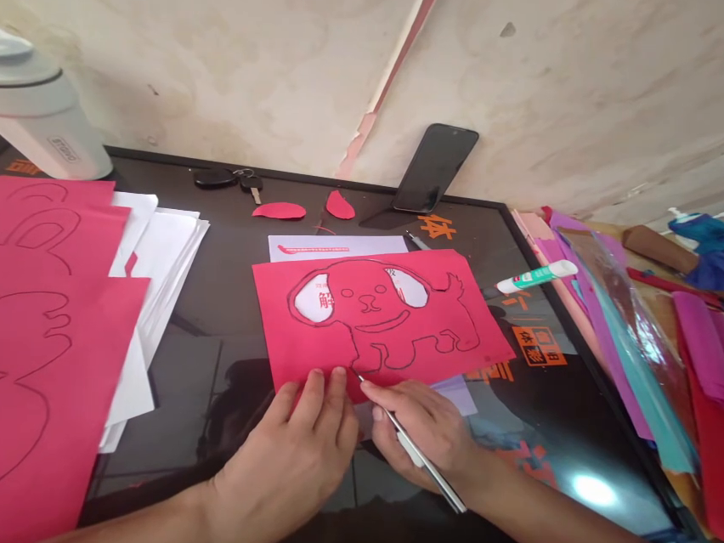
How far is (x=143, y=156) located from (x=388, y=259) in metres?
0.407

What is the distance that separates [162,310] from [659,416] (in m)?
0.629

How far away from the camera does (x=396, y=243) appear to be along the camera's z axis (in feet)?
1.311

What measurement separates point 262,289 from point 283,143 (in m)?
0.273

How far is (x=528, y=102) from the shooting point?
33.7 centimetres

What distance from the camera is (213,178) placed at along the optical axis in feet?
1.141

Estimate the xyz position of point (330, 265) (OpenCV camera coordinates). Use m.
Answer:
(-0.042, -0.011, 0.338)

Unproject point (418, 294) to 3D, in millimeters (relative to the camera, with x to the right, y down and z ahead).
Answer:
(71, 40, 361)

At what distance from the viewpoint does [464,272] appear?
0.401 metres

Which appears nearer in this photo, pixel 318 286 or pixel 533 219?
pixel 318 286

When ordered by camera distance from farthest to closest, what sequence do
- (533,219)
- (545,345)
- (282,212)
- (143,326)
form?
(533,219), (545,345), (282,212), (143,326)

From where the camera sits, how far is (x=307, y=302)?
304mm

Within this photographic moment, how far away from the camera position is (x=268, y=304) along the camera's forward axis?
286 millimetres

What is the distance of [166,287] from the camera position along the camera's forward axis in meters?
0.260

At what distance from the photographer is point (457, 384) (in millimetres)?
314

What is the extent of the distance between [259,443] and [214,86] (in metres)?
0.449

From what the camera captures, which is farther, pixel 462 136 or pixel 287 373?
pixel 462 136

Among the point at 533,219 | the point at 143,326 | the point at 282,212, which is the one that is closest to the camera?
the point at 143,326

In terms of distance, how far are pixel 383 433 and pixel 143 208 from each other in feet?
1.297

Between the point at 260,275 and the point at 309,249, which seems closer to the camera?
the point at 260,275

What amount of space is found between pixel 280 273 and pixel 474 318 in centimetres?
26.5

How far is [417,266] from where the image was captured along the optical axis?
382mm

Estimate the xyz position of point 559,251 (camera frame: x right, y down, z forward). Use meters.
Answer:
(0.354, -0.049, 0.525)
